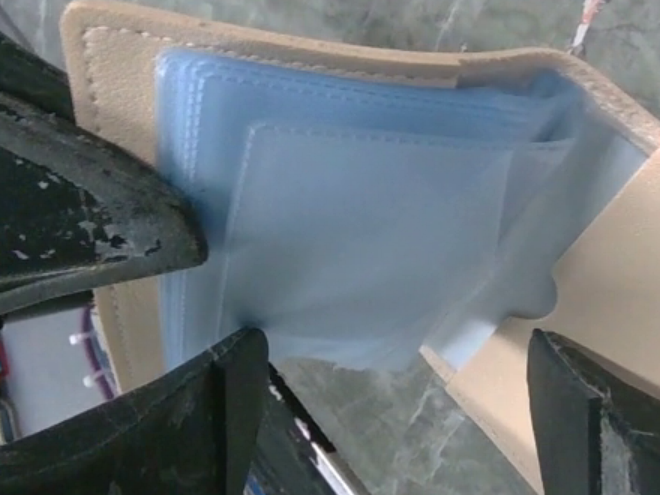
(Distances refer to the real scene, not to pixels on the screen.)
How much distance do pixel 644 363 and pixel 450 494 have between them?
9.2 centimetres

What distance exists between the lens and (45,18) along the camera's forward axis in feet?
1.47

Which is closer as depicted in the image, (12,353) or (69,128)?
(69,128)

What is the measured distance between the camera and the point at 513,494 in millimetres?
184

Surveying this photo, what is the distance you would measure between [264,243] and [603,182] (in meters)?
0.07

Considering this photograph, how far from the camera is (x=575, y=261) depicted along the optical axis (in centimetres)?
14.9

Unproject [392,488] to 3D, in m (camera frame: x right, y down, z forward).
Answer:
(0.023, 0.087, 0.232)

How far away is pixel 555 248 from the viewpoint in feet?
0.49

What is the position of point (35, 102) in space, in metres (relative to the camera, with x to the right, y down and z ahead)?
(-0.047, -0.023, 0.113)

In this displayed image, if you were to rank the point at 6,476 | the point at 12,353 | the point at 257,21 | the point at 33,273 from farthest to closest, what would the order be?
the point at 12,353, the point at 257,21, the point at 33,273, the point at 6,476

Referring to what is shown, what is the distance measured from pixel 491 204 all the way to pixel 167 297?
6.6cm

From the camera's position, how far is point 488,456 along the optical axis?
0.622ft

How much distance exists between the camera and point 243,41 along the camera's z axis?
97 mm

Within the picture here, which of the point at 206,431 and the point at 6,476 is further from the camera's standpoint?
the point at 206,431

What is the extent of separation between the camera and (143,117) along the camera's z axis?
0.11 meters

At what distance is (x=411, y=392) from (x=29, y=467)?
15.2 centimetres

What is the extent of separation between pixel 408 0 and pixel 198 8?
5.05 inches

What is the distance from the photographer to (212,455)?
4.54 inches

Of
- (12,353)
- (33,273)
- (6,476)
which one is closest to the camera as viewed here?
(6,476)

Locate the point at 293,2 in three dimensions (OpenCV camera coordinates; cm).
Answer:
(-1.2, -8.5, 23.0)

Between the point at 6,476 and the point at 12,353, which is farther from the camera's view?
the point at 12,353

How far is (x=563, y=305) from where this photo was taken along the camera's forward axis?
6.08 inches
